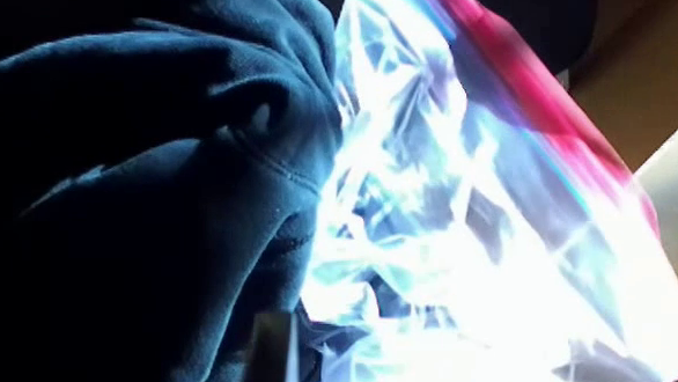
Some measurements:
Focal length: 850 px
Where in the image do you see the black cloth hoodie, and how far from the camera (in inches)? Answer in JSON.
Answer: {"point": [103, 188], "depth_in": 13.4}
